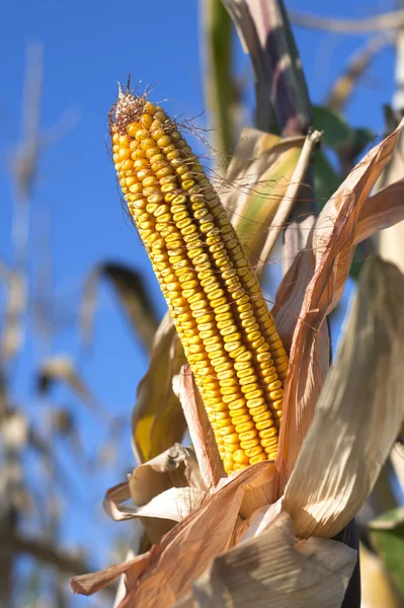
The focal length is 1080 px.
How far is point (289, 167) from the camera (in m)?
0.58
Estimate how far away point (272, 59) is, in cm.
60.9
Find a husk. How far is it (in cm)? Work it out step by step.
Position in the image: (159, 397)
Edges: (149, 459), (169, 315)
Size in pixels = sqrt((169 - 149)^2 + (459 - 315)^2) = 145 px
True size: about 8.0 cm
Depth = focal length * true size / size in pixels = 1080 * 8.0 / 145 = 59.6 cm
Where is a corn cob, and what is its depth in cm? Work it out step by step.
Position in the image: (204, 281)
Edges: (128, 92), (270, 457)
Size in pixels = sqrt((270 - 128)^2 + (457 - 92)^2) = 392 px
True size: about 17.8 cm
Depth = focal length * true size / size in pixels = 1080 * 17.8 / 392 = 49.0 cm
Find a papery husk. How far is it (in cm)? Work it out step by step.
Position in the image: (184, 547)
Edges: (85, 594), (275, 472)
Size in pixels = sqrt((275 - 85)^2 + (594 - 472)^2) = 226 px
True size: about 9.7 cm
Depth = focal length * true size / size in pixels = 1080 * 9.7 / 226 = 46.4 cm
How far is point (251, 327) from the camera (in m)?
0.49
